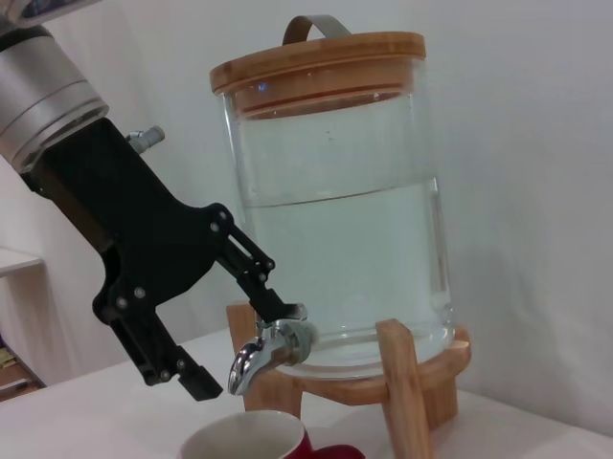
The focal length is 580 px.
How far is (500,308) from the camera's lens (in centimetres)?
53.4

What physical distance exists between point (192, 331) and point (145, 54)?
1.694 feet

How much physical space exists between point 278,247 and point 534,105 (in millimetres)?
240

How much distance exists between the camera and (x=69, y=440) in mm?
625

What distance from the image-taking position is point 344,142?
37.1 cm

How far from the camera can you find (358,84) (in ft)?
1.189

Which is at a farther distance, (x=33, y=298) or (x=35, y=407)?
(x=33, y=298)

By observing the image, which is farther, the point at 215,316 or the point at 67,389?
the point at 215,316

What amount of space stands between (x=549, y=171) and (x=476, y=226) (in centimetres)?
8.9

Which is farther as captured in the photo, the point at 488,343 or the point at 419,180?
the point at 488,343

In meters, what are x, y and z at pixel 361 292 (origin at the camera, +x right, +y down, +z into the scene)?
(0.032, 0.039, 0.383)

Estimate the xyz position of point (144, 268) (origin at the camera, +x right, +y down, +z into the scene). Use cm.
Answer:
(-8.3, 1.8, 28.6)

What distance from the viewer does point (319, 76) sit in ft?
1.169

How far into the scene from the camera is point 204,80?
0.874 m

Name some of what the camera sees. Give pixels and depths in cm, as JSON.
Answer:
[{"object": "faucet", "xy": [263, 348], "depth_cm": 38.6}]

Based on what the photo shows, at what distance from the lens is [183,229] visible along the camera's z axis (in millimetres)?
296

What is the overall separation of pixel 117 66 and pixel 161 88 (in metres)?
0.198

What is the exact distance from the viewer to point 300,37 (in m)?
0.415
